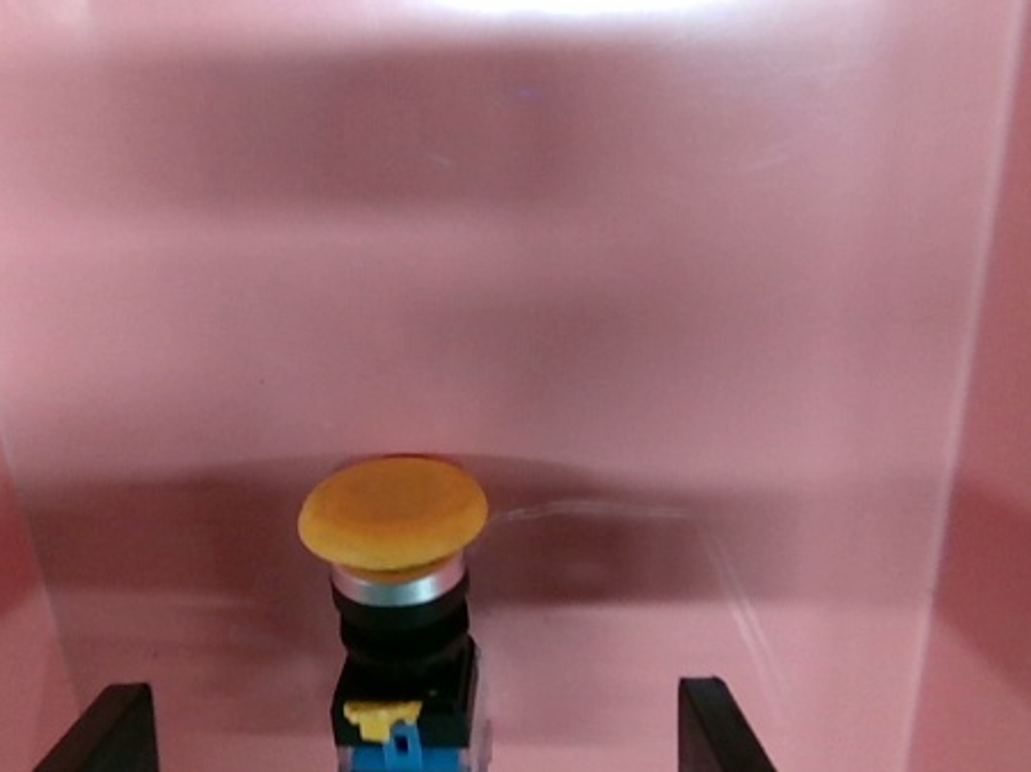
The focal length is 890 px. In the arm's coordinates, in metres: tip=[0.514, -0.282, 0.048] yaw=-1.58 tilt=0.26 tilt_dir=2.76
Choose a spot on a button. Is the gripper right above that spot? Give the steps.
Button: at (399, 628)
Spot straight below the gripper: (433, 631)
Error right in the image ≈ -0.006 m
Error up in the image ≈ 0.002 m
Image right, in the arm's axes = (cos(yaw), sin(yaw)) = (cos(-1.58), sin(-1.58)) = (-0.009, -1.000)
Image up, in the arm's axes = (-sin(yaw), cos(yaw)) = (1.000, -0.009)
Move = error right × image right + error up × image up = -0.006 × (-0.009, -1.000) + 0.002 × (1.000, -0.009) = (0.002, 0.006) m
Goal = tip + move = (0.514, -0.282) + (0.002, 0.006) = (0.516, -0.276) m
Length of the move = √(0.002² + 0.006²) = 0.006 m
Lined up (within 0.02 m)? 0.006 < 0.02, so yes
